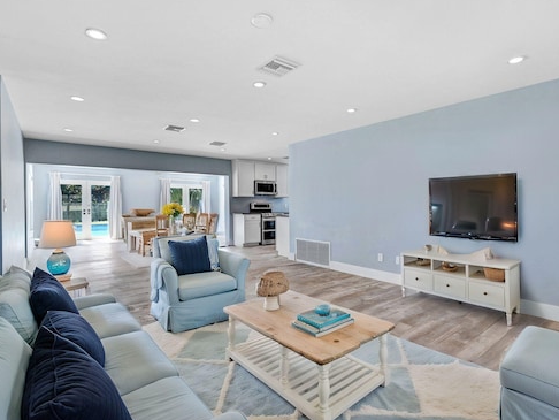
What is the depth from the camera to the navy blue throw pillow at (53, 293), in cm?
162.8
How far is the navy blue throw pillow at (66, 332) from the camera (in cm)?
134.1
